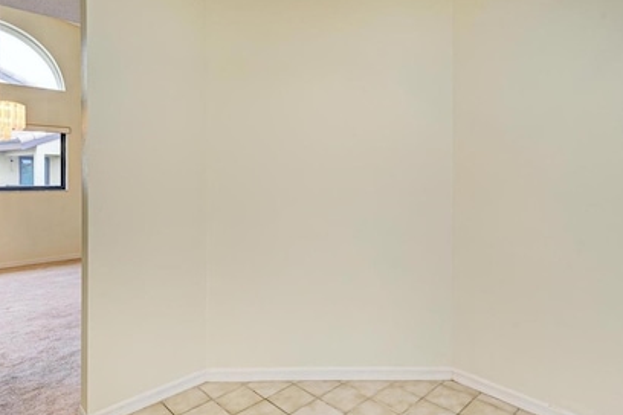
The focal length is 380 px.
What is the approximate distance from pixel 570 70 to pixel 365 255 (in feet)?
5.13

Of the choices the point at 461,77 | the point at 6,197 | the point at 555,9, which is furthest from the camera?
the point at 6,197

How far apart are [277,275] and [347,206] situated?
0.64 meters

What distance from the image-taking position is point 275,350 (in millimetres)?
2620

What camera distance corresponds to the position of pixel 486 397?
2.36 metres

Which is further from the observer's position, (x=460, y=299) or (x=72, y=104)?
(x=72, y=104)

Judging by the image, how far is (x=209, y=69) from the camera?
2.46 meters

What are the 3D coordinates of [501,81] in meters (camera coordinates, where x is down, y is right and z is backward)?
(-0.75, 1.13, -2.16)

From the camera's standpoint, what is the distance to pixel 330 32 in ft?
7.81

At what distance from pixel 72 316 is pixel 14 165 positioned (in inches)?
129

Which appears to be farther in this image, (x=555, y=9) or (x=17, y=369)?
(x=17, y=369)

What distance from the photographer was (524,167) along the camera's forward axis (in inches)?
83.7

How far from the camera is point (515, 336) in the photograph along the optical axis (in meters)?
2.25

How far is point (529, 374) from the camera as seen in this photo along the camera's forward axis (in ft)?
7.25

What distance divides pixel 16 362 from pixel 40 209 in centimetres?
360

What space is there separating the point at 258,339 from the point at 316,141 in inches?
53.0

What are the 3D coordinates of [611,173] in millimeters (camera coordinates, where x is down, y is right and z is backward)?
(-177, 1491, -1825)

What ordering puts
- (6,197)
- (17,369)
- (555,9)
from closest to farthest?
1. (555,9)
2. (17,369)
3. (6,197)

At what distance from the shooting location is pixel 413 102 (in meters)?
2.39

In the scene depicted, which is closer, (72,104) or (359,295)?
(359,295)

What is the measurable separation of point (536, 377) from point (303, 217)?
1.61m

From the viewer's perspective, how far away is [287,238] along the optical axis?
8.32 feet

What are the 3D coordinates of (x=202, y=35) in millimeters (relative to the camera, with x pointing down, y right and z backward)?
(-1123, -700, -2419)
